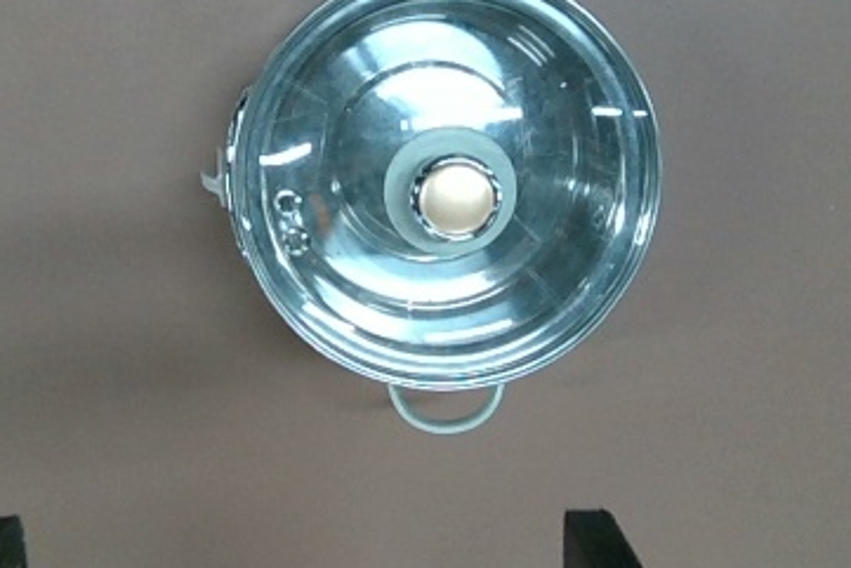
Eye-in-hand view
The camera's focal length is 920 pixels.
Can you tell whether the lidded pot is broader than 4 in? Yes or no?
Yes
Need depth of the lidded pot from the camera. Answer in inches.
~18.1 in
